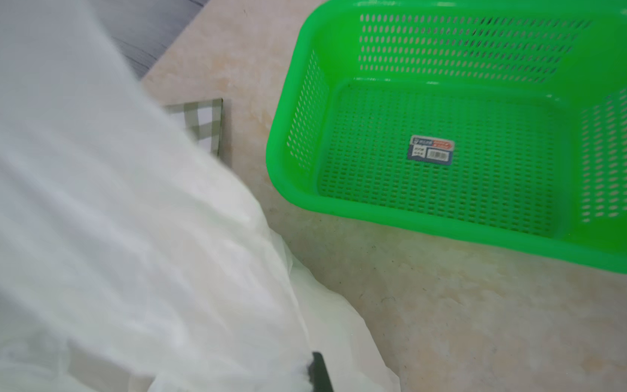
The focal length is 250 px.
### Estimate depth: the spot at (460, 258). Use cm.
29.1 cm.

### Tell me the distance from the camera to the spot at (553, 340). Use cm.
25.0 cm.

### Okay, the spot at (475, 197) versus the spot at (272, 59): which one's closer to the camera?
The spot at (475, 197).

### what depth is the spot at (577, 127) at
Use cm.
31.6 cm.

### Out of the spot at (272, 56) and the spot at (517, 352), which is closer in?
The spot at (517, 352).

